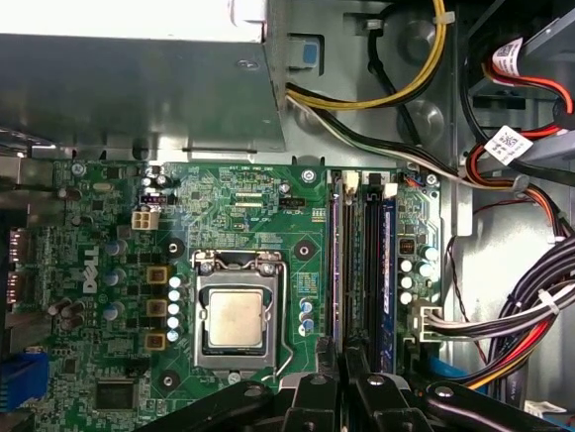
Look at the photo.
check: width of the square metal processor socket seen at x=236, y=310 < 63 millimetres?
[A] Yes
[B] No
[A]
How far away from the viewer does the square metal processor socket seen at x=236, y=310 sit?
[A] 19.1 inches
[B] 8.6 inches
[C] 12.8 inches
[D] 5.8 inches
[B]
